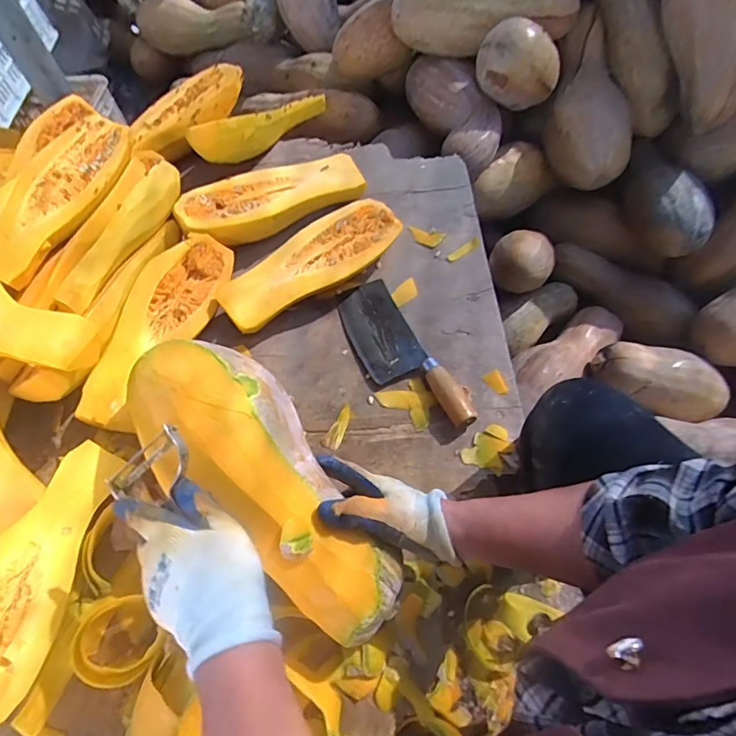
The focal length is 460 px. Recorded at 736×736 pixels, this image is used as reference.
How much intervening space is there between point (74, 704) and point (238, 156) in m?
0.79

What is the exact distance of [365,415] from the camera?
60.9 centimetres

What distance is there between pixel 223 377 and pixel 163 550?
190 mm

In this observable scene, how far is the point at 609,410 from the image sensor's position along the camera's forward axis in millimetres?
421

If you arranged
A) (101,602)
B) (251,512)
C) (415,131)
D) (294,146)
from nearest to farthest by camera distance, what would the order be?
(251,512)
(101,602)
(294,146)
(415,131)

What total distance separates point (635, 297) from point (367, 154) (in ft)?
1.97

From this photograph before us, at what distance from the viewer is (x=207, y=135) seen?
30.11 inches

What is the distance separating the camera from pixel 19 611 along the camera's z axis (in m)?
0.47

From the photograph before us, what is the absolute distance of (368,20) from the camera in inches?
40.19

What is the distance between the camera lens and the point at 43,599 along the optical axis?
18.69 inches

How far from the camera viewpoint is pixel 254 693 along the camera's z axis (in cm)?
28.9

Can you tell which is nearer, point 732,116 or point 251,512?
point 251,512

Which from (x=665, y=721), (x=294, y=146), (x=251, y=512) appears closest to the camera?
(x=665, y=721)

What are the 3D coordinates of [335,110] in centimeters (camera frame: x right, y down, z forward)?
(-7.4, -57.8, 103.9)

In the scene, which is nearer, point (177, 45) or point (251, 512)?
point (251, 512)

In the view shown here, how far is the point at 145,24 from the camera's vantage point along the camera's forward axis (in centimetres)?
154.4

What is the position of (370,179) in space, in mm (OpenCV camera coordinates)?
(3, -322, 788)

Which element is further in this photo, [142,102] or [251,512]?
[142,102]

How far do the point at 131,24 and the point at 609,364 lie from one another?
189.2 cm

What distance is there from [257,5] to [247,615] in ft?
4.98

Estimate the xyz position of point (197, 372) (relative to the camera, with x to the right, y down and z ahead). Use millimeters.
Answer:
(-178, 5, 484)

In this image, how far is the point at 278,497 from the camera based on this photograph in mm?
433

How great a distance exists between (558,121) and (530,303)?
341mm
